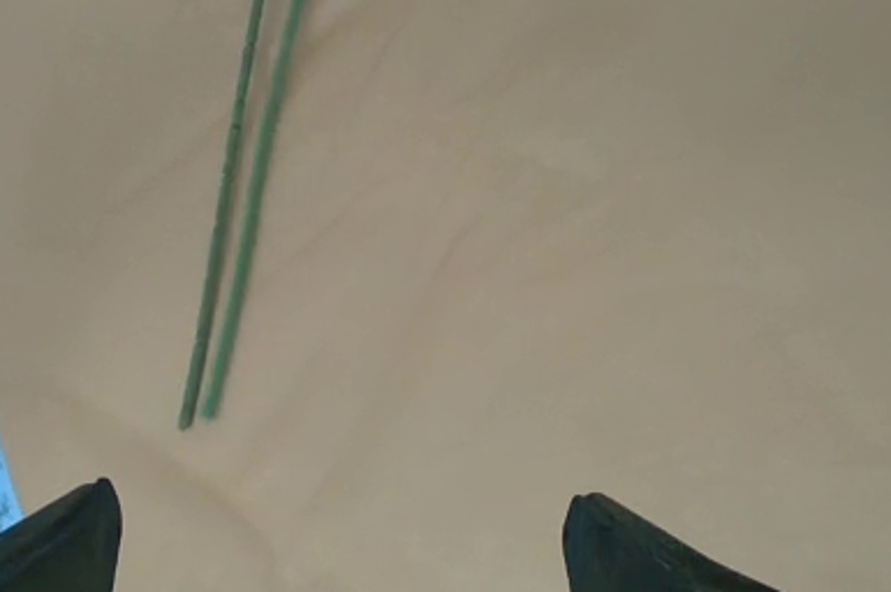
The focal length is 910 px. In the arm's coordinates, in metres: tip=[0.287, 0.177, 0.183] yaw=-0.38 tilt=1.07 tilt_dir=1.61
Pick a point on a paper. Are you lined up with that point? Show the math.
Paper: at (676, 188)
Where the gripper would land if lowered vertically: (666, 480)
Offset right in the picture ≈ 0.005 m
Offset up in the picture ≈ 0.092 m
Picture right, in the arm's axes = (cos(yaw), sin(yaw)) = (cos(-0.38), sin(-0.38)) = (0.929, -0.371)
Picture up, in the arm's axes = (-sin(yaw), cos(yaw)) = (0.371, 0.929)
Move = offset right × picture right + offset up × picture up = 0.005 × (0.929, -0.371) + 0.092 × (0.371, 0.929) = (0.039, 0.084) m
Target = tip + move = (0.287, 0.177) + (0.039, 0.084) = (0.326, 0.261) m
Distance to move = √(0.039² + 0.084²) = 0.093 m
Lined up (within 0.02 m)? 0.093 ≥ 0.02, so no
